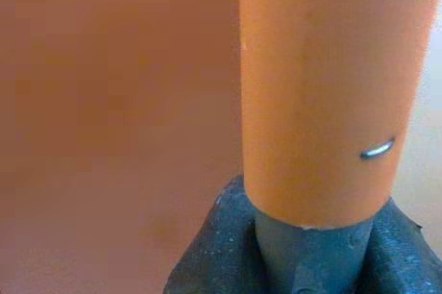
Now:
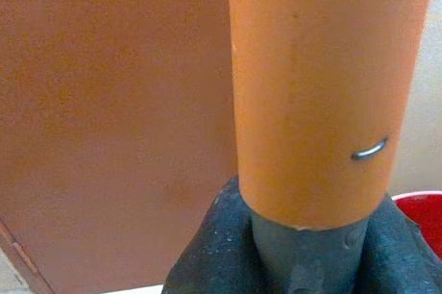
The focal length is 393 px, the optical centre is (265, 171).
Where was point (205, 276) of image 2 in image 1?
on the gripper
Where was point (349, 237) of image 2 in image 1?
on the gripper
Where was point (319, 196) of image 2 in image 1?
moved
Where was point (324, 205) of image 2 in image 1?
moved
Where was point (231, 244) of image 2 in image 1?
on the gripper
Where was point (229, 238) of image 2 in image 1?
on the gripper
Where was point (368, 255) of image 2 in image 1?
on the gripper
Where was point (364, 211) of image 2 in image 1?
on the gripper
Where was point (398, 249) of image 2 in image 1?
on the gripper
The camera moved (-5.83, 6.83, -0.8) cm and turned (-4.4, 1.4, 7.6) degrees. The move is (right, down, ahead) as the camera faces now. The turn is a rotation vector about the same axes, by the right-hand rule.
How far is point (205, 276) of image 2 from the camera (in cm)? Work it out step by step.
Same point in image 1: it moves with the camera, so can't triangulate
Depth: about 6.1 cm
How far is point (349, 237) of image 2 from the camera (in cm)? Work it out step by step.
Same point in image 1: it moves with the camera, so can't triangulate
Depth: about 6.3 cm
